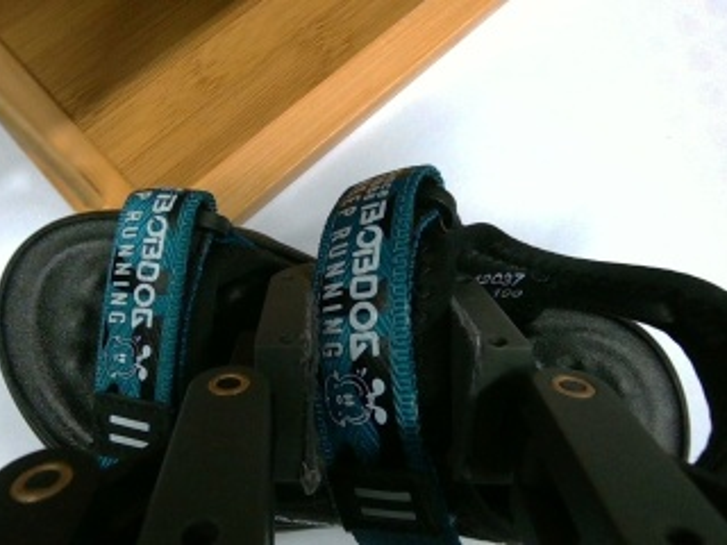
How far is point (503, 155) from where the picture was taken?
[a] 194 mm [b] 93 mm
[a]

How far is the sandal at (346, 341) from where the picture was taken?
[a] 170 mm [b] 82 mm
[b]

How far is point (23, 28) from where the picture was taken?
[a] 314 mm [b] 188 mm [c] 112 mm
[b]

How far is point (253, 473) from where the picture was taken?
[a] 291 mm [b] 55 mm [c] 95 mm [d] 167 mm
[b]

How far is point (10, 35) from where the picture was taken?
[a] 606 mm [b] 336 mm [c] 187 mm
[c]

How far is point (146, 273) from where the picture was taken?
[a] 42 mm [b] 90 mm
[b]

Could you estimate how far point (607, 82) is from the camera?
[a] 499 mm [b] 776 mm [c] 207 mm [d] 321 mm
[c]

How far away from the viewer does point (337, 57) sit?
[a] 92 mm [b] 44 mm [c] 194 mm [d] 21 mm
[c]

